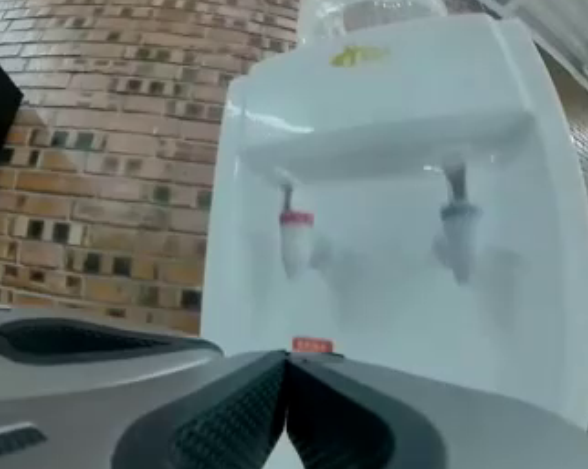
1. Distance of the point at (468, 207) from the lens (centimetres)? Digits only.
14.2
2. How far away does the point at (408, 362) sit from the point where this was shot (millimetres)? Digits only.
186
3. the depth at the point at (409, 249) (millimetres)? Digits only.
198
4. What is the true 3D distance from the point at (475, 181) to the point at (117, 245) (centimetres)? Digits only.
66.4
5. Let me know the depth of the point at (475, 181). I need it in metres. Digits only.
0.181
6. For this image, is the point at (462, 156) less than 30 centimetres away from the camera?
yes
